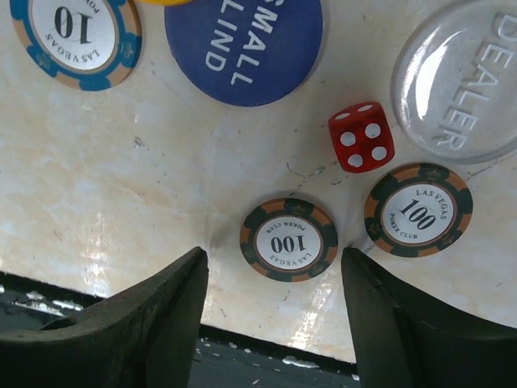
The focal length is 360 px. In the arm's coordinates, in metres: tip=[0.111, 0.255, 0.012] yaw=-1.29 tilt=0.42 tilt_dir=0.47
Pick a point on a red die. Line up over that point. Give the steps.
Red die: pixel (358, 126)
Going straight down, the gripper lands at: (277, 249)
Offset right in the image ~ 0.026 m
Offset up in the image ~ 0.057 m
Image right, in the arm's axes = (cos(yaw), sin(yaw)) = (cos(-1.29), sin(-1.29)) = (0.277, -0.961)
Image up, in the arm's axes = (-sin(yaw), cos(yaw)) = (0.961, 0.277)
Move = offset right * image right + offset up * image up = 0.026 * (0.277, -0.961) + 0.057 * (0.961, 0.277) = (0.062, -0.009) m
New position = tip + move = (0.111, 0.255) + (0.062, -0.009) = (0.173, 0.246) m
Length of the move = sqrt(0.062**2 + (-0.009)**2) = 0.063 m
Lined up already (within 0.02 m)? 0.063 >= 0.02, so no
